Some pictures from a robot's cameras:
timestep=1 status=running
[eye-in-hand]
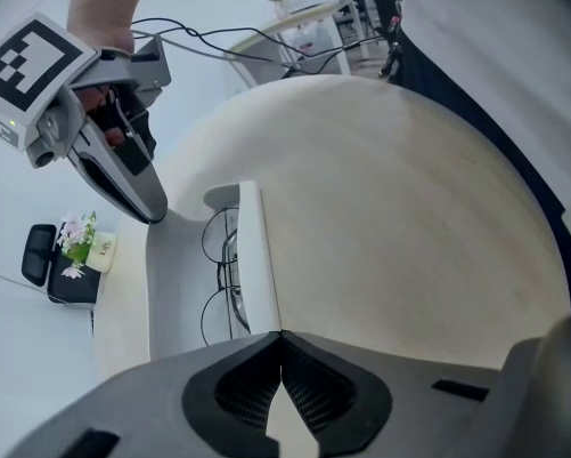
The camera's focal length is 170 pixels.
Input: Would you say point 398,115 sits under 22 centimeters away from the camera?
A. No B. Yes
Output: B
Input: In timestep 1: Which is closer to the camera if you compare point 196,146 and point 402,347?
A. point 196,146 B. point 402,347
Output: B
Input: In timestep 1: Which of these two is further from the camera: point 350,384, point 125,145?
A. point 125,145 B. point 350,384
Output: A
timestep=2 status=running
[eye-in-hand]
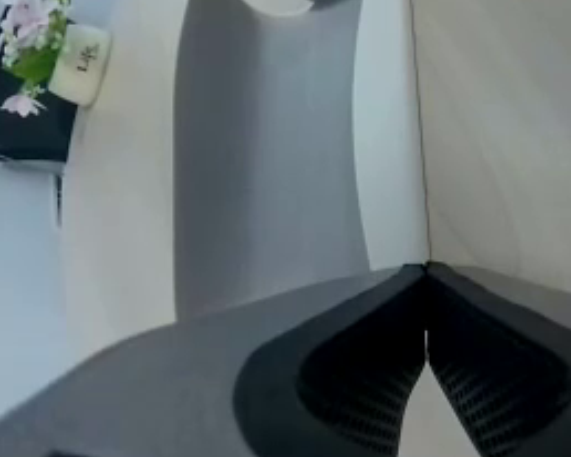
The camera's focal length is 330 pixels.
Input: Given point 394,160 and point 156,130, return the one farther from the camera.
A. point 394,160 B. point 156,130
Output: B
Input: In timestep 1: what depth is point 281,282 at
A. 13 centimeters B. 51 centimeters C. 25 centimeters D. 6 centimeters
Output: A
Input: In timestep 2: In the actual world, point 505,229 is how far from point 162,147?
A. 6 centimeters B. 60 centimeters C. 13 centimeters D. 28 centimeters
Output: D
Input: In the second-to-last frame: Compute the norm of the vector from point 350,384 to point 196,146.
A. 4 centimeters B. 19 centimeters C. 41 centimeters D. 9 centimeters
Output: C
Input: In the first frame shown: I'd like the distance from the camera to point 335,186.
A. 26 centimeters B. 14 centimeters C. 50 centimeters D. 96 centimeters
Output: B
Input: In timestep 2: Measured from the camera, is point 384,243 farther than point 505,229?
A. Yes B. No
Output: A
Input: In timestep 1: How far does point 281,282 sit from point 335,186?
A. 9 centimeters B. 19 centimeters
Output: A
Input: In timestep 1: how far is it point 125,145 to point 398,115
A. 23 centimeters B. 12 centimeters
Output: A
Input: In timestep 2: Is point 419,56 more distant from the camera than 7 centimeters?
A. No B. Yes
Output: B
